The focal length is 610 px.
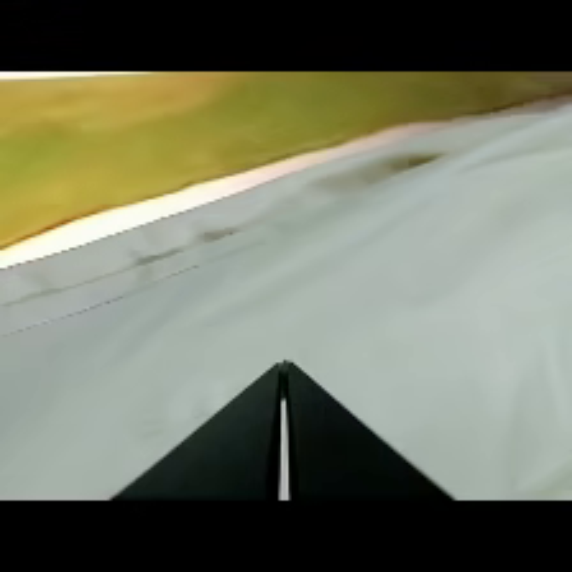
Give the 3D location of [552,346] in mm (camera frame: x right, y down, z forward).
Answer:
(200, 35, 430)

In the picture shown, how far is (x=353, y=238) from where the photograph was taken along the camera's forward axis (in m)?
0.369

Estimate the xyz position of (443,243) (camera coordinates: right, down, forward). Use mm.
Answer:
(113, -33, 395)

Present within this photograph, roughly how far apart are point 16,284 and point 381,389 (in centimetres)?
21.9

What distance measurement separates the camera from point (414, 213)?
0.384m

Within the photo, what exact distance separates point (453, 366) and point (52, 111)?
0.282 meters

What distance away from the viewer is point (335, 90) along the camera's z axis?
35.5cm

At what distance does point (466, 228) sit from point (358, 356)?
113 millimetres

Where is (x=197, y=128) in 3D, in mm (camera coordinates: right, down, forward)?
(-37, -88, 324)

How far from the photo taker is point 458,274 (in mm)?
401

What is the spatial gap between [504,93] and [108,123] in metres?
0.257

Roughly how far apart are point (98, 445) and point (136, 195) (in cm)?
13.0

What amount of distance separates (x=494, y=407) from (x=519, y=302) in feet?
0.241

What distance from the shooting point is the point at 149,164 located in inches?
12.42

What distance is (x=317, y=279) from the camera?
362 mm

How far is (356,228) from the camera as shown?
0.369m

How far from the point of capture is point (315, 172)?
35.3cm

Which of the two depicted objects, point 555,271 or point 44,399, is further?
point 555,271

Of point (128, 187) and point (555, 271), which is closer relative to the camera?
point (128, 187)

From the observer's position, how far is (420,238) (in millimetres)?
388
